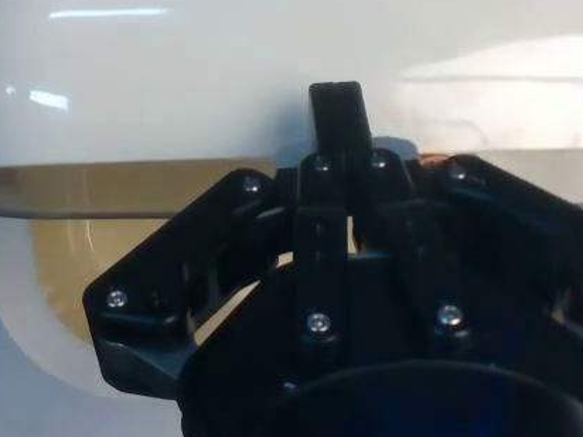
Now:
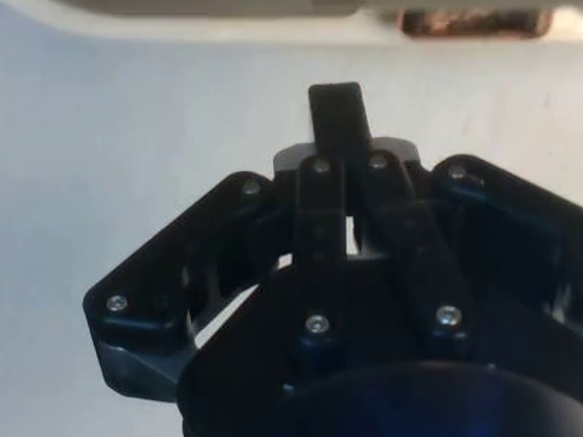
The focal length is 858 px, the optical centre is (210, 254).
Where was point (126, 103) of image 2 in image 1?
[127, 432]
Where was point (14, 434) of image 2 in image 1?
out of view
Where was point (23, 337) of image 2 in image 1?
out of view
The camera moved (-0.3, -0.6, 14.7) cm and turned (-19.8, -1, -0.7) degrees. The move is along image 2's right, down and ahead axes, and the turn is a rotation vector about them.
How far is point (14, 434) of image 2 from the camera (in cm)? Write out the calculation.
In image 1: out of view, so can't triangulate
Estimated depth ~ 54.8 cm
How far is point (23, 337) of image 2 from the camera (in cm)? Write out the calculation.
In image 1: out of view, so can't triangulate
Estimated depth ~ 51.3 cm
